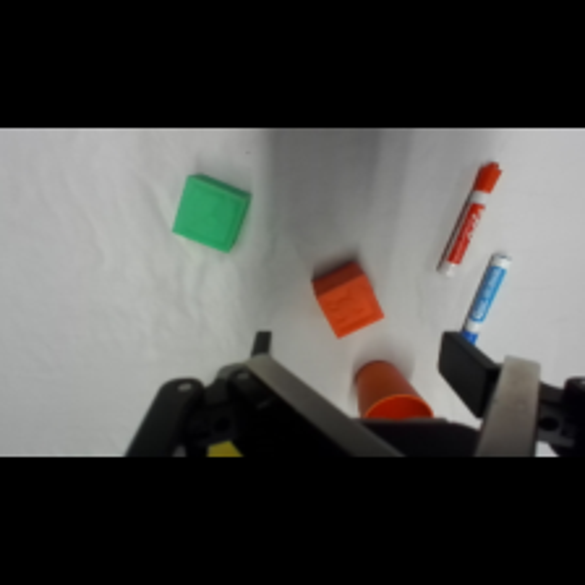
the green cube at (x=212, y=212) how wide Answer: roughly 5.7 cm
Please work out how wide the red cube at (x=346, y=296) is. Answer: roughly 5.7 cm
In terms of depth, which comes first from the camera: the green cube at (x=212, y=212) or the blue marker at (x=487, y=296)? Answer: the green cube
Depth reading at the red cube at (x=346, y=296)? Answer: roughly 33.4 cm
